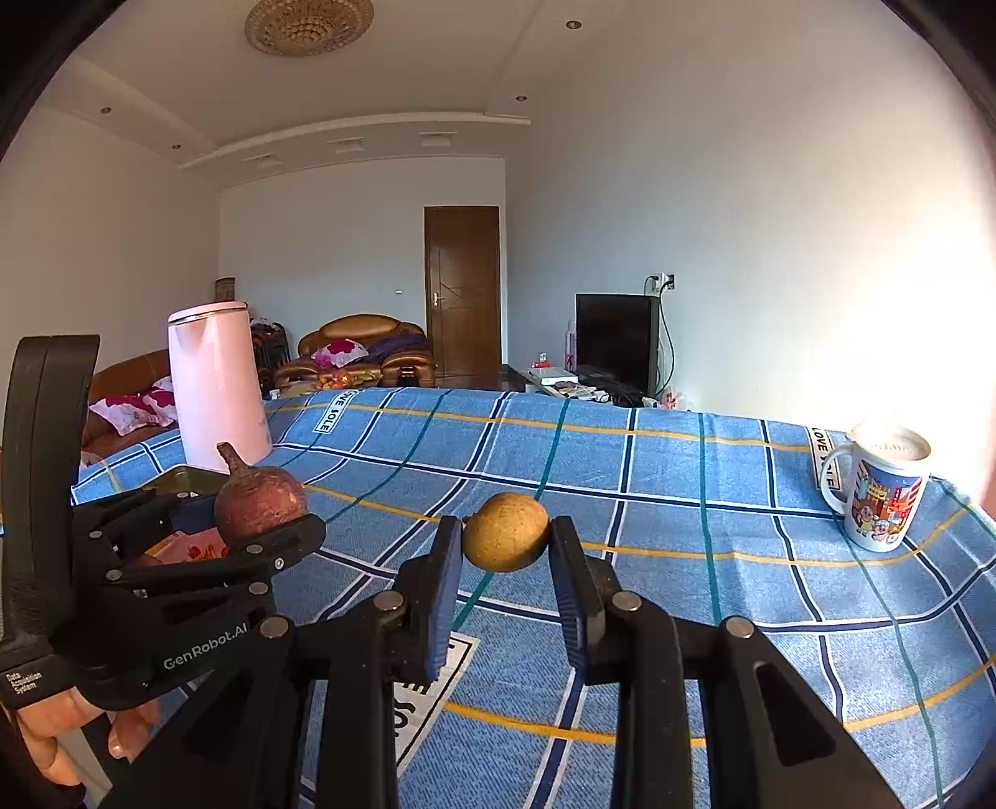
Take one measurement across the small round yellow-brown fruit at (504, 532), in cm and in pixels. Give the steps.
Physical size ~ 2.5 cm
Opposite edges: (499, 572), (510, 492)
Size in pixels = sqrt((510 - 499)**2 + (572 - 492)**2) = 81 px
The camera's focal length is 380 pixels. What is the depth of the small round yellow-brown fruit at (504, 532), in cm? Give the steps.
Depth = focal length * physical size / size in pixels = 380 * 2.5 / 81 = 11.7 cm
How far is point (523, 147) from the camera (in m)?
3.193
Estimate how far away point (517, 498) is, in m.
0.119
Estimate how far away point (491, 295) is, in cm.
443.5
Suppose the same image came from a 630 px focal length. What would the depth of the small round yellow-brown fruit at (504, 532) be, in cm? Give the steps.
Depth = focal length * physical size / size in pixels = 630 * 2.5 / 81 = 19.4 cm
